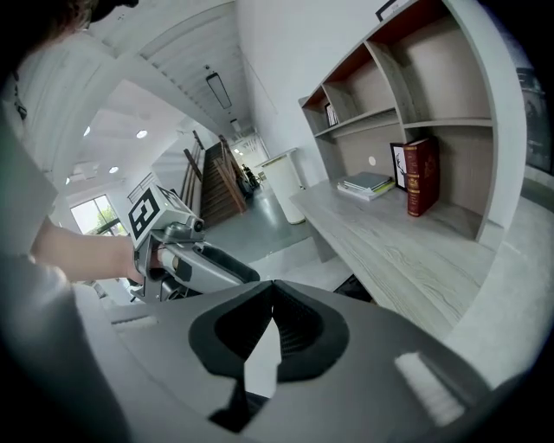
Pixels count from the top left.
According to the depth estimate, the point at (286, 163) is 122 cm from the camera.
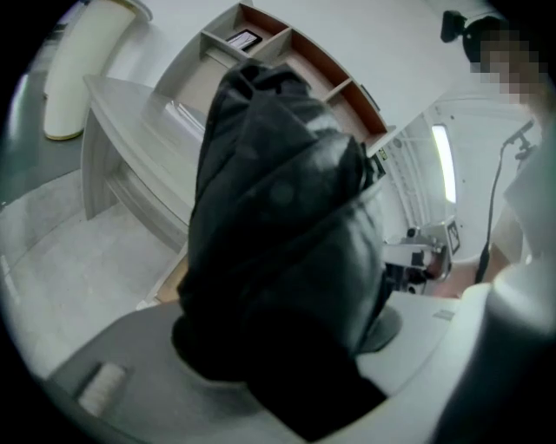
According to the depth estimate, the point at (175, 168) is 21 cm from the camera.
